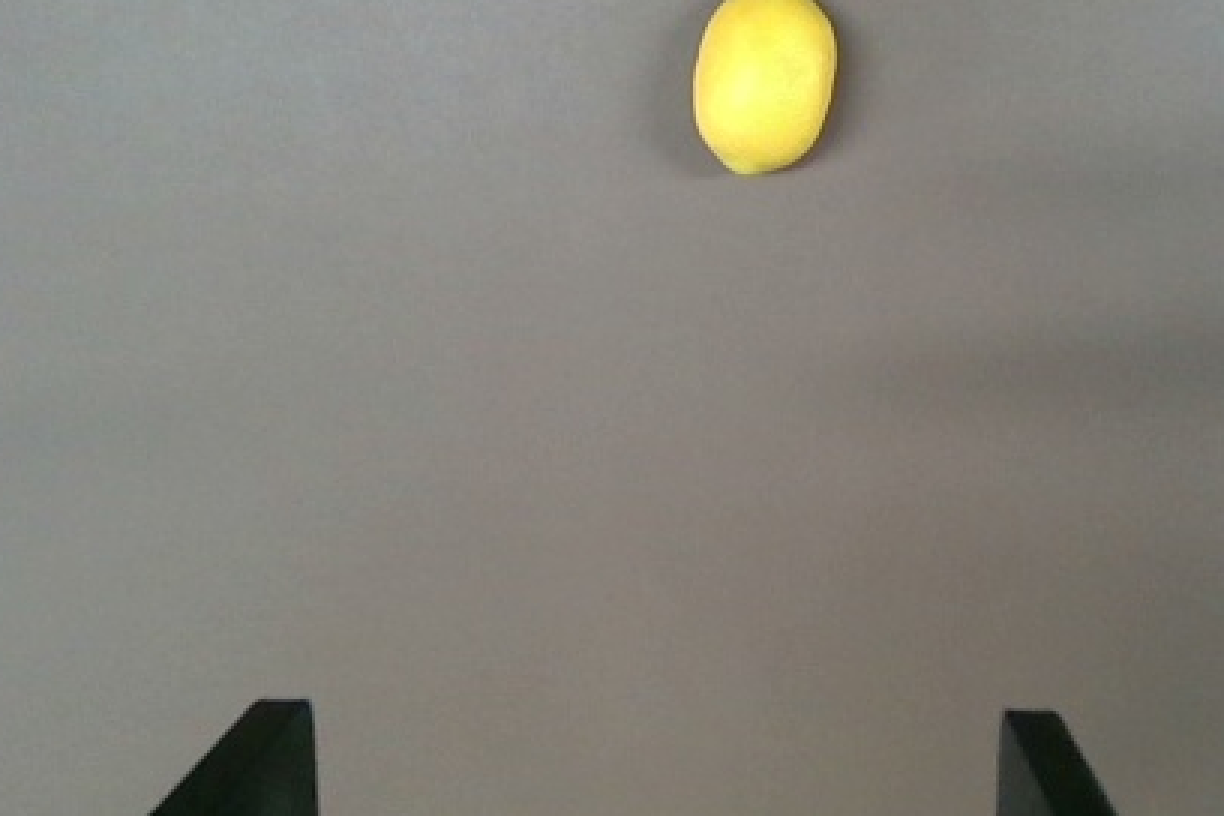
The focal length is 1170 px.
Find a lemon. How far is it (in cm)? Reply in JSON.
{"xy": [766, 58], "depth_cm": 50.0}
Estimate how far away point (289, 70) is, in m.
0.560
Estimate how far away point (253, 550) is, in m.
0.612
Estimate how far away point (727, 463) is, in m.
0.597
